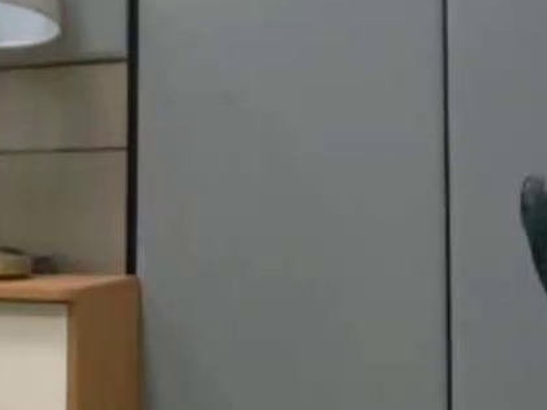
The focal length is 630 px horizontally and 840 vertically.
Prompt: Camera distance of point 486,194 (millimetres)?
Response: Roughly 1111 millimeters.

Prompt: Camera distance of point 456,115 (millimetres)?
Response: Roughly 1118 millimeters.

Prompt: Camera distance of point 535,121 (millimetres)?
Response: Roughly 1099 millimeters.

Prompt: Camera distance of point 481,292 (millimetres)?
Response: Roughly 1111 millimeters.

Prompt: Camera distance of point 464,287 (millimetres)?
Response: Roughly 1116 millimeters.

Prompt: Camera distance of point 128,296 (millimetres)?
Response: Roughly 1111 millimeters.

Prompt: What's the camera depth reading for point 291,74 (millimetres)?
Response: About 1153 millimeters from the camera.

